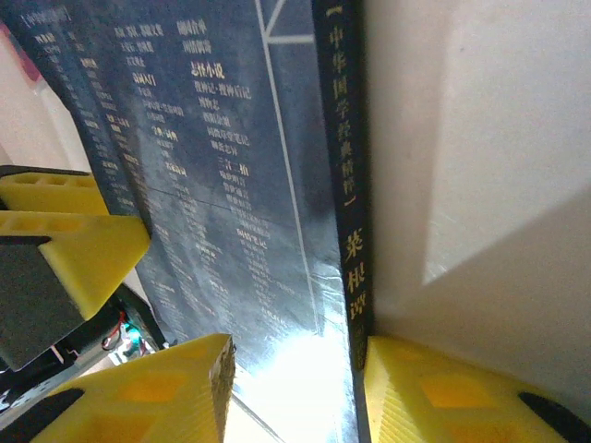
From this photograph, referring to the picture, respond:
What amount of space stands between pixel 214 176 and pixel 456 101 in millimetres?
61

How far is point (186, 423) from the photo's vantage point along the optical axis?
59 millimetres

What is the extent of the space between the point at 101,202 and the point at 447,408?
16.2 centimetres

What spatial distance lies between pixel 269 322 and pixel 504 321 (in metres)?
0.070

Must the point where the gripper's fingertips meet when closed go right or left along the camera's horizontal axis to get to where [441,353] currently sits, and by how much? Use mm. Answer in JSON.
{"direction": "right", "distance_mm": 31}

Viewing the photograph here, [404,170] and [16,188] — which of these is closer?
[404,170]

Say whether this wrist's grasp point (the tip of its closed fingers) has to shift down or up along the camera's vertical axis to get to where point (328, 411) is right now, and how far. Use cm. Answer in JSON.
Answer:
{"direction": "down", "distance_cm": 2.8}

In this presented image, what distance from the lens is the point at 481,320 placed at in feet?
0.219

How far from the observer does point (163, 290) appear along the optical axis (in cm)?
18.0

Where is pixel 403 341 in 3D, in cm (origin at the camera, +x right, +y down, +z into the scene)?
(2.6, 2.8, 8.4)

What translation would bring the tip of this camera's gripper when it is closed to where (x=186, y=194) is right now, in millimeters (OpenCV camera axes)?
(-34, -42, 16)

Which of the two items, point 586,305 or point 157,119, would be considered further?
point 157,119

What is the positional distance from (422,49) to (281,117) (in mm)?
26

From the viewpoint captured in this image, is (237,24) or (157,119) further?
(157,119)

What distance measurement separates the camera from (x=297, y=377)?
0.122m

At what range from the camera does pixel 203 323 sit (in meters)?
0.164

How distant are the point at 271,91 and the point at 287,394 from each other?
0.380ft

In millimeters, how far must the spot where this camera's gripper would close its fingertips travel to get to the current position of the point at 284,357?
30

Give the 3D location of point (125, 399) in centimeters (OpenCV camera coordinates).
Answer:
(-3.0, 3.3, 6.5)

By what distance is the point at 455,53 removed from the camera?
4.7 centimetres

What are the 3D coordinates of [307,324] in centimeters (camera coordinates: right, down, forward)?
(0.4, 2.8, 9.8)

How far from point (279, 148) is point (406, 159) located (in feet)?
0.080

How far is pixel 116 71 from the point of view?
0.330 ft

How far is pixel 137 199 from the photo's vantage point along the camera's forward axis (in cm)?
14.2

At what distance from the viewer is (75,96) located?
5.13 inches

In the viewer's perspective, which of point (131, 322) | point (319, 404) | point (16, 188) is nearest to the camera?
point (319, 404)

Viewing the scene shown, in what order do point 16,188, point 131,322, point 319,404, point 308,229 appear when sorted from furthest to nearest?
1. point 131,322
2. point 16,188
3. point 319,404
4. point 308,229
